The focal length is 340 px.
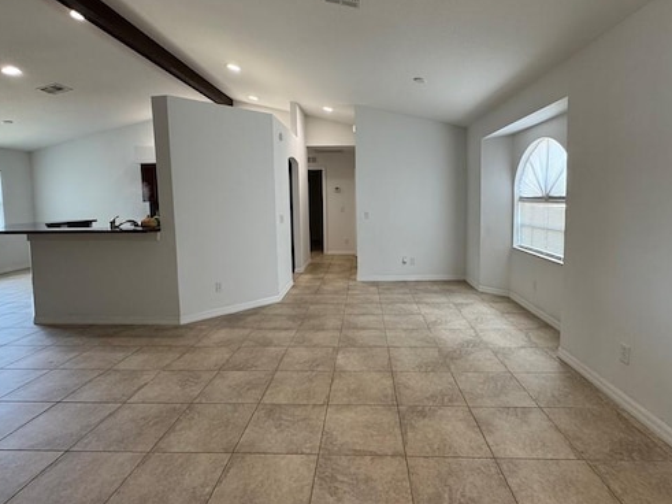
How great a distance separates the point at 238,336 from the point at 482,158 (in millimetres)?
3948

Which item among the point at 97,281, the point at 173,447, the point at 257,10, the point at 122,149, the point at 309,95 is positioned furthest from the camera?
the point at 122,149

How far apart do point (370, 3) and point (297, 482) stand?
118 inches

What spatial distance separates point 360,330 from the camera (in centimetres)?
371

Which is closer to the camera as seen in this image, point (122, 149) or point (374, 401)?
point (374, 401)

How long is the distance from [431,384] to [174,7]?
392 centimetres

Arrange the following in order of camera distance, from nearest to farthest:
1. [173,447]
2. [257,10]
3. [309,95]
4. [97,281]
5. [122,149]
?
[173,447]
[257,10]
[97,281]
[309,95]
[122,149]

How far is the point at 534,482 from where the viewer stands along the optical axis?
1719 mm

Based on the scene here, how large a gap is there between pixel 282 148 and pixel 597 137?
3.85 metres

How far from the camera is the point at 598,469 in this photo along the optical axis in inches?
69.9

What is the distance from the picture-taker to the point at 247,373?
290 cm

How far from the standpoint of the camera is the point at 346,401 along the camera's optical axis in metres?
2.44

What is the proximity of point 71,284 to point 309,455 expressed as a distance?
12.3 feet

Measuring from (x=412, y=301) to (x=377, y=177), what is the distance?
2127 mm

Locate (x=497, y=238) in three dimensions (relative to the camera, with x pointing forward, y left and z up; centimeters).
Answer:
(483, -236, 21)

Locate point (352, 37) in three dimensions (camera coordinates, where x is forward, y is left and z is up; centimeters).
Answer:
(289, -16, 193)

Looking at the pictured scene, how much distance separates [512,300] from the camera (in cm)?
460

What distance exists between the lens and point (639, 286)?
2045 mm

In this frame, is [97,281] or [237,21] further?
[97,281]

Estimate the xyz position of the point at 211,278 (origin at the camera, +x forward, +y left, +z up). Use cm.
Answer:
(424, 149, -29)

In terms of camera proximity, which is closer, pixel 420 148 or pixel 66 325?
pixel 66 325

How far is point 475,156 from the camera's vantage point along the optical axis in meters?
4.94

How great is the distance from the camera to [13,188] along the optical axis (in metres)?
7.47
